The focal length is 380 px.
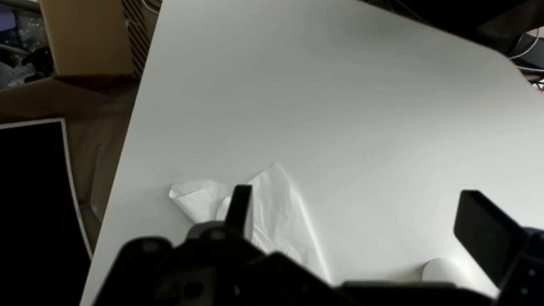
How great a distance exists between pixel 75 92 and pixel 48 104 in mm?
130

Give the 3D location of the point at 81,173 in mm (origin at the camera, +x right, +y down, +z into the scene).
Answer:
(-754, 80, 1528)

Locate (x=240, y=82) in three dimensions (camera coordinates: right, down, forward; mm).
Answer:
(-47, -105, 572)

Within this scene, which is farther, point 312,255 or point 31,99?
point 31,99

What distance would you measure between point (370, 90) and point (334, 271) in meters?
0.281

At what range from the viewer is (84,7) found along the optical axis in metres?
1.020

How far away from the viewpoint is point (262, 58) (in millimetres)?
558

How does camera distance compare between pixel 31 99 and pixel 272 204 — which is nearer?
pixel 272 204

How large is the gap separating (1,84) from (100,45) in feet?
0.998

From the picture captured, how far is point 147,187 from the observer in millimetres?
643

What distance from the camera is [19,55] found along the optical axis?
3.489 feet

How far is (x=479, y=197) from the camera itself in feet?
0.470

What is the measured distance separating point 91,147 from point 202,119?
107.7cm

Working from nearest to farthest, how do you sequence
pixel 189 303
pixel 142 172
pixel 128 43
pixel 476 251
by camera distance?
1. pixel 189 303
2. pixel 476 251
3. pixel 142 172
4. pixel 128 43

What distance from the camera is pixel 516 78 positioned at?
0.481 meters

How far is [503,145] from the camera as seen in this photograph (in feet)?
1.633

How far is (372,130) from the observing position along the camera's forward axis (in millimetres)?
536

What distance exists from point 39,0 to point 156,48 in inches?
19.71

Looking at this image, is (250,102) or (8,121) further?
(8,121)

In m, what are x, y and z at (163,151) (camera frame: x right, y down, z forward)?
(-0.176, -0.002, 0.624)

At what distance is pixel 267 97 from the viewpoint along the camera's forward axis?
1.856ft

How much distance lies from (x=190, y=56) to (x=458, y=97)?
390mm

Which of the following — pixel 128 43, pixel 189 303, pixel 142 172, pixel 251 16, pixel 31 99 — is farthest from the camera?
pixel 128 43
